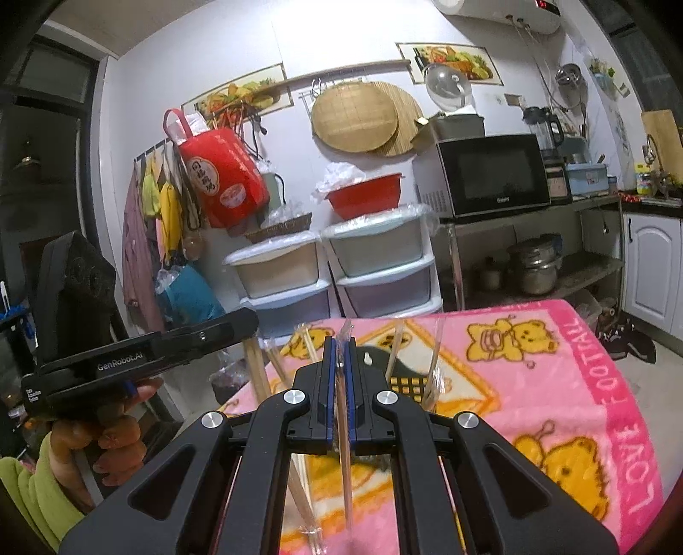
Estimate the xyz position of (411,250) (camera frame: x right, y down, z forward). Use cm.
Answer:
(23.8, -9.9, 83.1)

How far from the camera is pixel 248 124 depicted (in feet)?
3.377

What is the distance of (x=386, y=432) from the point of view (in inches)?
2.60

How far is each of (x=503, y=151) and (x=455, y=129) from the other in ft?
0.593

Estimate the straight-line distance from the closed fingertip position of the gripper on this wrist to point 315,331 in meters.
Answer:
0.673

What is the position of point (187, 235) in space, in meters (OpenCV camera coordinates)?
(-0.714, -0.216, 1.078)

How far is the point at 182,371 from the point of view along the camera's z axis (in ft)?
4.128

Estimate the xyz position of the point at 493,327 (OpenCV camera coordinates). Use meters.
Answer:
(0.366, 0.110, 0.536)

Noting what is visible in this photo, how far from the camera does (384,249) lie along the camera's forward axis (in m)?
0.819

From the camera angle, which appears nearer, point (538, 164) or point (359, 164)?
point (538, 164)

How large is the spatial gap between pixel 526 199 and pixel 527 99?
954mm

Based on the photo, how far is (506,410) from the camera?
30.0 cm

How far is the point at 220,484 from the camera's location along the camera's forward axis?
1.91 inches

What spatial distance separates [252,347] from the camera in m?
0.165

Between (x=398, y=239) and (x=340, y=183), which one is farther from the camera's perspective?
(x=340, y=183)

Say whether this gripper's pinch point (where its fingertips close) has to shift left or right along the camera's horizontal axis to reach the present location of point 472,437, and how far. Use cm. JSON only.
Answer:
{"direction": "right", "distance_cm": 3.6}

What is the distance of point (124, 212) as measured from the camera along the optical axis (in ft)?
3.385

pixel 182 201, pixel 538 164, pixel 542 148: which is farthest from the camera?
pixel 182 201

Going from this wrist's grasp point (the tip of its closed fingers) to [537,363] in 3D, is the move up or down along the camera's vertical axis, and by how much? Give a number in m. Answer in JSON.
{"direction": "down", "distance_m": 0.116}

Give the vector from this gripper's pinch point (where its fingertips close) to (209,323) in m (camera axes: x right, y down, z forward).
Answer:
(-0.080, -0.010, 0.017)

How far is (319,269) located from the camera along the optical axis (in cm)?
91.5

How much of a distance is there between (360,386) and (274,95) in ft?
4.395

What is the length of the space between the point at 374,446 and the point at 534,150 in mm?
1000

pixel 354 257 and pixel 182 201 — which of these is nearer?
pixel 354 257

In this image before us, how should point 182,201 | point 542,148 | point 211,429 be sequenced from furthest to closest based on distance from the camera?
point 182,201 > point 542,148 > point 211,429

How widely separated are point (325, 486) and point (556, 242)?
3.852ft
